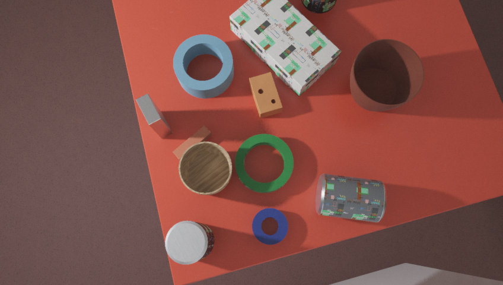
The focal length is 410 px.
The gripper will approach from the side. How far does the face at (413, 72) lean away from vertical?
8°
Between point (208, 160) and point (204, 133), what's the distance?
2 in
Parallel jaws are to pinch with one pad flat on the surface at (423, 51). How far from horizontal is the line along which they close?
90°
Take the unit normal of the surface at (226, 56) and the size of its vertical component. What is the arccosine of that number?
0°
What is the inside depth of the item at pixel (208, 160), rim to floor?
2 in
